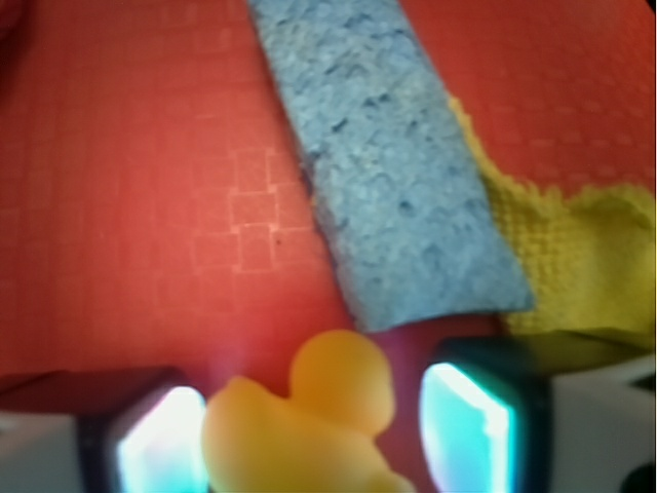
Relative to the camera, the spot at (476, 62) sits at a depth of 3.1 inches.
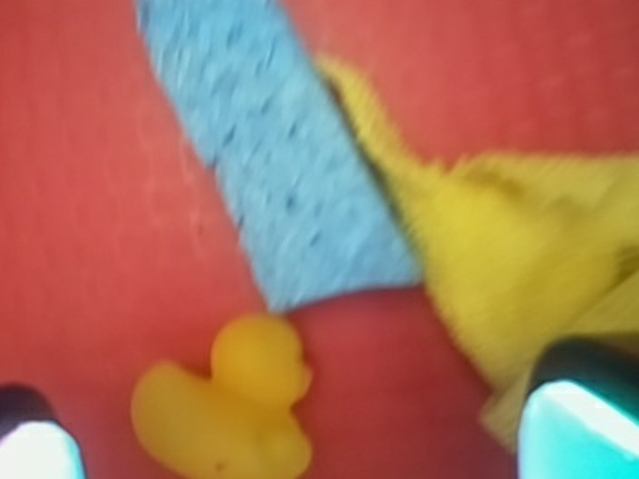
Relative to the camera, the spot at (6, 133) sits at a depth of 5.0 inches.
